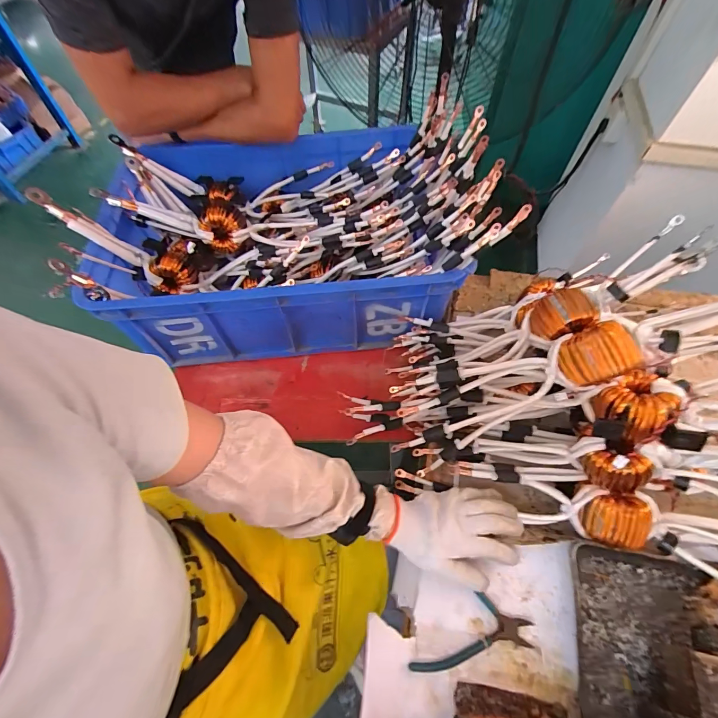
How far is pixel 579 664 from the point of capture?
0.427m

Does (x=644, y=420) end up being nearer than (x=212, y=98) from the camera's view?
Yes

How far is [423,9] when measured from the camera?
86.9 centimetres

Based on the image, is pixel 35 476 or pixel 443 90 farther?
pixel 443 90

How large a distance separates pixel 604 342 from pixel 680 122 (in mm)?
938

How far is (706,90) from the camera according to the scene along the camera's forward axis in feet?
2.794

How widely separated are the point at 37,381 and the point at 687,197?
1.328 meters

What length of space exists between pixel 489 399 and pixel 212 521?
0.414 meters

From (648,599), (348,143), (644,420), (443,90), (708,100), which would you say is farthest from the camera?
(708,100)

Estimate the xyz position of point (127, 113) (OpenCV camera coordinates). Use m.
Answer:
(-0.399, -0.423, 0.631)

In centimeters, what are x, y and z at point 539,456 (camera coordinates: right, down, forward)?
(24.9, 13.4, 50.6)

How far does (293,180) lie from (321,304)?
379 mm

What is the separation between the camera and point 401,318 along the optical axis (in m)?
0.661

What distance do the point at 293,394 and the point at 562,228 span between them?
60.02 inches

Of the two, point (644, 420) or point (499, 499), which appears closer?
point (644, 420)

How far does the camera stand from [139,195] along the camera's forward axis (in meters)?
0.721

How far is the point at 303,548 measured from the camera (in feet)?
1.660

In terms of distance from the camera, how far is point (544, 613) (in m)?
0.452

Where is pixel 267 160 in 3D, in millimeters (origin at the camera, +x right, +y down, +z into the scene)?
(-190, -412, 761)

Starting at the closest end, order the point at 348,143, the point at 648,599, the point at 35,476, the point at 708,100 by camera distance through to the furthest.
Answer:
the point at 35,476 < the point at 648,599 < the point at 348,143 < the point at 708,100

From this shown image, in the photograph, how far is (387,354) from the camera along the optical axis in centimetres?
71.3

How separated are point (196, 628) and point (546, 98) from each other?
206.4cm

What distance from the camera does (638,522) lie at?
453 millimetres
